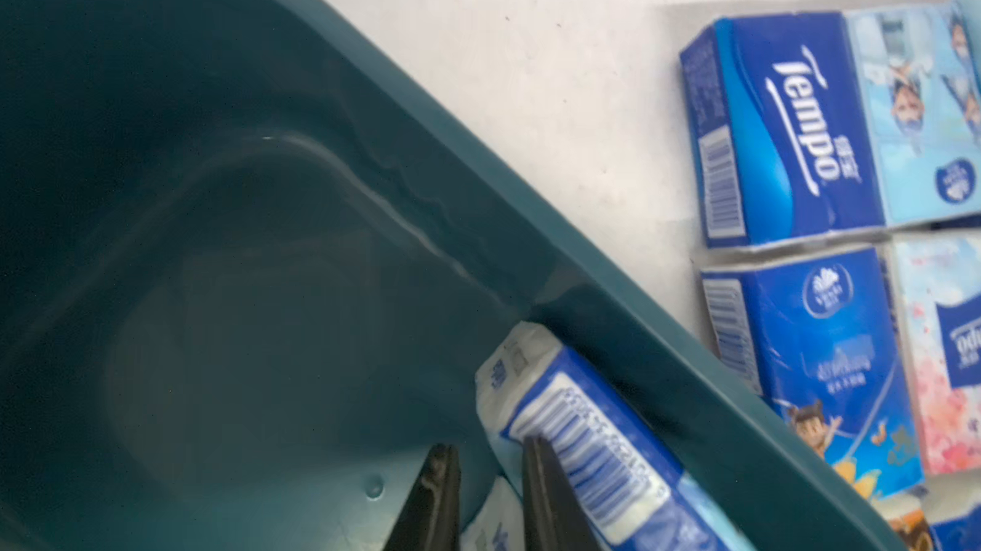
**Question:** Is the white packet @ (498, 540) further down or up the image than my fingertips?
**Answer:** down

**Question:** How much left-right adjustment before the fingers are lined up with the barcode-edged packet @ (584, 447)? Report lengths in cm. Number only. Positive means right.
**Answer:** 2.3

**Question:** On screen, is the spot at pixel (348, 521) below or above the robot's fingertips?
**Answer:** below

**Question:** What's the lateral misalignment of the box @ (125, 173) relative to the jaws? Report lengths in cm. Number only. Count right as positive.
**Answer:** -10.0

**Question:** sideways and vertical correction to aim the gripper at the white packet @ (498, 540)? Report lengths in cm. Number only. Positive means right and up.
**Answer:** 0.5, -2.7

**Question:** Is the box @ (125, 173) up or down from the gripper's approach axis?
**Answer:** up

